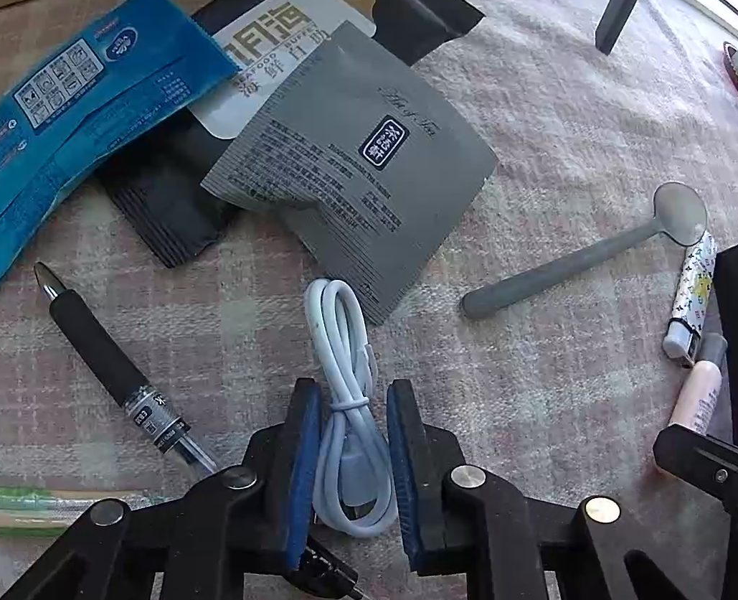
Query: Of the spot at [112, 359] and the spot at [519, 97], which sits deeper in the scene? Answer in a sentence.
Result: My answer is the spot at [519, 97].
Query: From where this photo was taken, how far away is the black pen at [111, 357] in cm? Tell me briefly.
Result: About 10.7cm.
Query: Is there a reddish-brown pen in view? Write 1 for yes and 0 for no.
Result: 0
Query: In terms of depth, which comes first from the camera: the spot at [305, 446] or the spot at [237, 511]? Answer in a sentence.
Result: The spot at [237, 511] is the nearer one.
